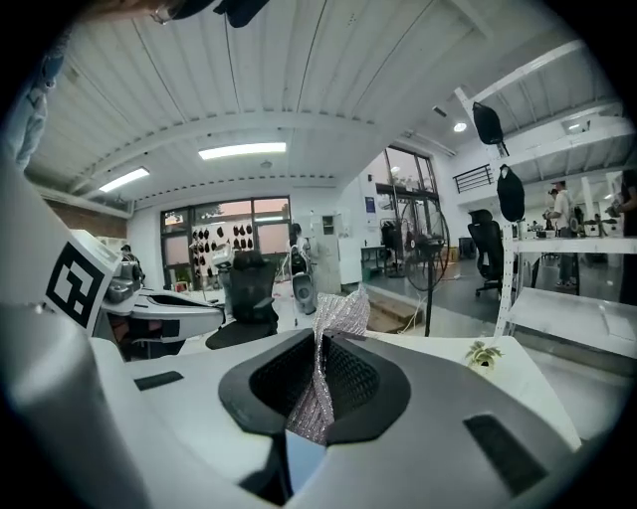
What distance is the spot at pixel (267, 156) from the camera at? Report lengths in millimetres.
2306 millimetres
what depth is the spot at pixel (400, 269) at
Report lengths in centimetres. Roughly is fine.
365 centimetres
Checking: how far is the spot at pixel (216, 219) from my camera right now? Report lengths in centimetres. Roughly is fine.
313 centimetres
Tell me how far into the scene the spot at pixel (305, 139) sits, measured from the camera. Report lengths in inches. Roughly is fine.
78 inches
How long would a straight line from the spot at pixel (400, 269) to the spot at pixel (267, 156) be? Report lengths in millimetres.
3962 millimetres
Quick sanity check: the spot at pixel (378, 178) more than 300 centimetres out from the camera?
Yes
